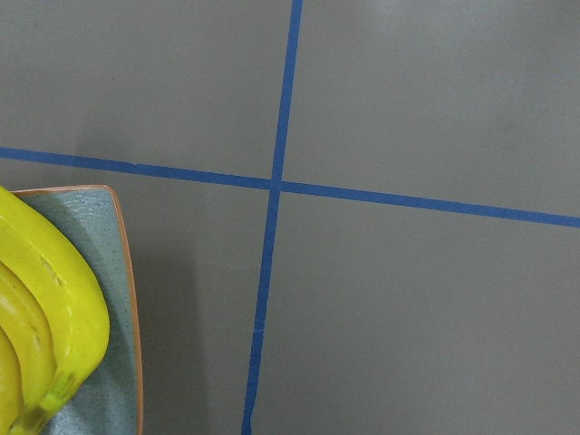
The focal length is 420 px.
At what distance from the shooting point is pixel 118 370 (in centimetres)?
33.5

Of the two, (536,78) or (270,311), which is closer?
(270,311)

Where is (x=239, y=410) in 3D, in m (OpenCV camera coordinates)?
(-0.047, 0.178, 0.391)

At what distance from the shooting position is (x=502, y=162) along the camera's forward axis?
0.419m

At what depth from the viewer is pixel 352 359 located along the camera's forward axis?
1.313 ft

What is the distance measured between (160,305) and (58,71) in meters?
0.244

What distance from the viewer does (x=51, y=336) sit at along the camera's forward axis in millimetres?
313

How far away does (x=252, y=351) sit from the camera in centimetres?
39.5

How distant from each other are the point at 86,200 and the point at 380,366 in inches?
11.79

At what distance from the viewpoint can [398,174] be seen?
41.3cm

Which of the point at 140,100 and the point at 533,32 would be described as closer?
the point at 140,100

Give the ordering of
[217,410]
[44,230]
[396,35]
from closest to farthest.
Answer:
[44,230] → [217,410] → [396,35]

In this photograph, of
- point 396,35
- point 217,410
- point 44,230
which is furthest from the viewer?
point 396,35

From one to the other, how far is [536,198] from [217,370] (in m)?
0.354

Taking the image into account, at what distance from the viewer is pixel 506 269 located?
0.414 metres

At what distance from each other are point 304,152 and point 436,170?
13.2cm

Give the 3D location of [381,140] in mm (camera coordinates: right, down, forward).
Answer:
(90, -78, 414)

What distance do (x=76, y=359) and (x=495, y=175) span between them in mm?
401

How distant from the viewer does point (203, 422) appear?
0.389 meters

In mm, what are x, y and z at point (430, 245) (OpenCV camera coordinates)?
(138, 25, 411)

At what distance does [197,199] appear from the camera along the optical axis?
400mm

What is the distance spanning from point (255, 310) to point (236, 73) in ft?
0.751

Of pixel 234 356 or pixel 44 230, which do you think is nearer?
pixel 44 230
